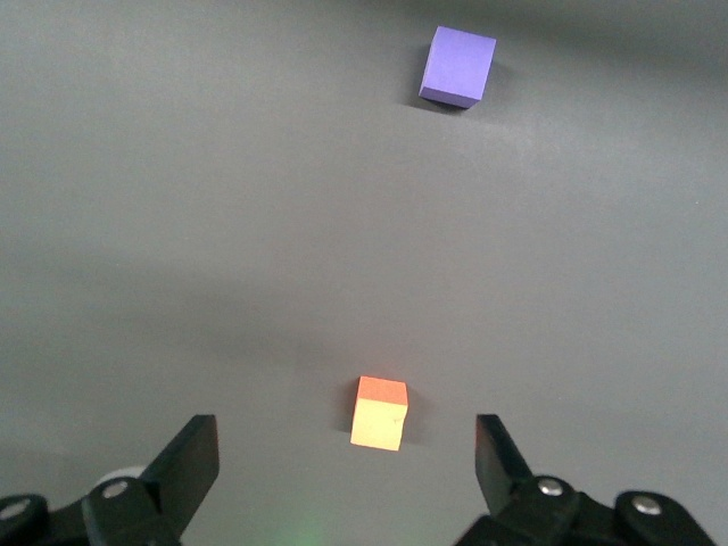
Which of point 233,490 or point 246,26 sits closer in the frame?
point 246,26

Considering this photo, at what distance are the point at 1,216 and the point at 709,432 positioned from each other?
3.143 ft

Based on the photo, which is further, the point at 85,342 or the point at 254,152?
the point at 85,342

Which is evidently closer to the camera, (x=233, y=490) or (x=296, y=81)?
(x=296, y=81)

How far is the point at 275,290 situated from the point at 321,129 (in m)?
0.205

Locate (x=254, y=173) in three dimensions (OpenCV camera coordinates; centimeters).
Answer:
(-13.6, -12.2, 52.9)

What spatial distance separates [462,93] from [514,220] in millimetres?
164

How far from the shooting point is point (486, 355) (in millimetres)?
567

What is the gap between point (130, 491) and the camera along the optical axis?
0.351 feet

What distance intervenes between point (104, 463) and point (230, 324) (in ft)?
0.932

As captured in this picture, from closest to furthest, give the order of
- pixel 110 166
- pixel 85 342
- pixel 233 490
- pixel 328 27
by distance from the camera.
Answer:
1. pixel 328 27
2. pixel 110 166
3. pixel 85 342
4. pixel 233 490

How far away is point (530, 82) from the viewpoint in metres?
0.501

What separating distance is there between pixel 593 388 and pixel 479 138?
1.164 feet

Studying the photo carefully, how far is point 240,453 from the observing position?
0.606 m

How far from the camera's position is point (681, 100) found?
19.68 inches

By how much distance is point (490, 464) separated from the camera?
12.9 cm

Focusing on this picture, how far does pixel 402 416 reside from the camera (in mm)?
522

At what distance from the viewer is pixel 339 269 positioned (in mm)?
550

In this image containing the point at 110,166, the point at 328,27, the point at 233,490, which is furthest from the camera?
the point at 233,490

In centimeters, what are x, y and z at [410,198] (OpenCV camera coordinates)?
(5.2, -9.2, 53.0)

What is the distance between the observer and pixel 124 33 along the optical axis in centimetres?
50.2

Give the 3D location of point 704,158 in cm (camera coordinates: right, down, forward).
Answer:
(39.7, -13.6, 51.2)

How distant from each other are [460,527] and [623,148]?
0.545m
